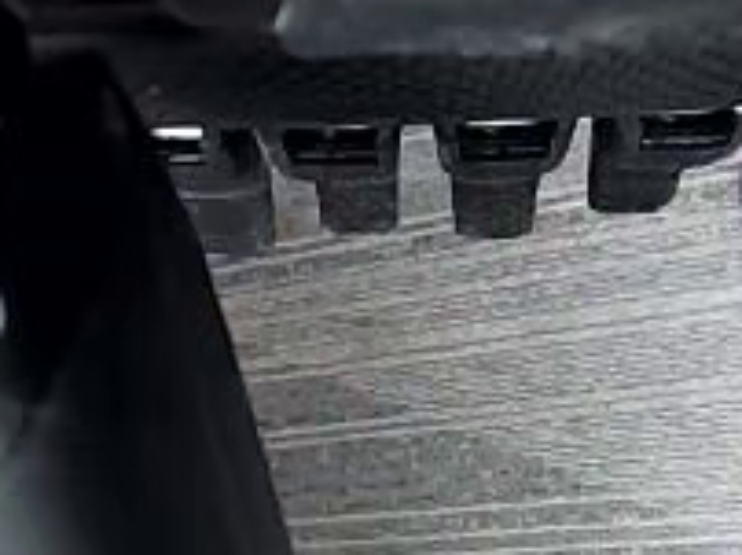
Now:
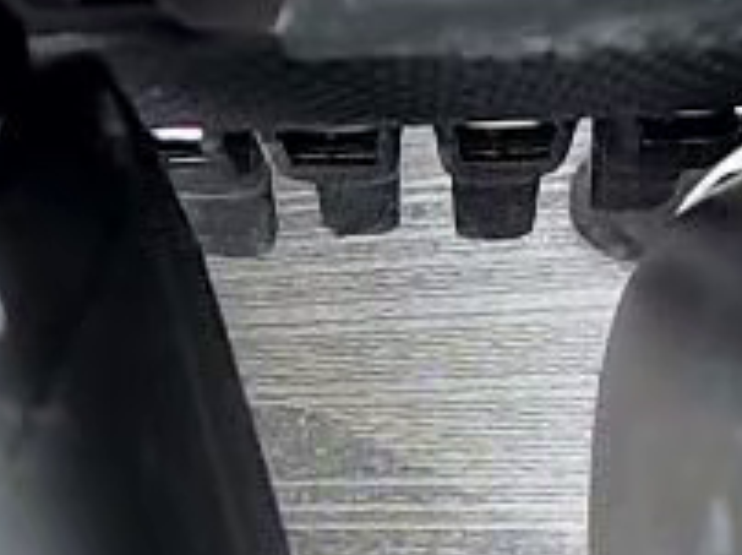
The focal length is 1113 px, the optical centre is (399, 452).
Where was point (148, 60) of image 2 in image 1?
on the gripper
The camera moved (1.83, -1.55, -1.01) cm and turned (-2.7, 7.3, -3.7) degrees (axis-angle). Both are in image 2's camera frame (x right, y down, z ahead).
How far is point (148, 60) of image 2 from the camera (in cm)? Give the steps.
Same point in image 1: it moves with the camera, so can't triangulate
Depth by eye ≈ 7.3 cm
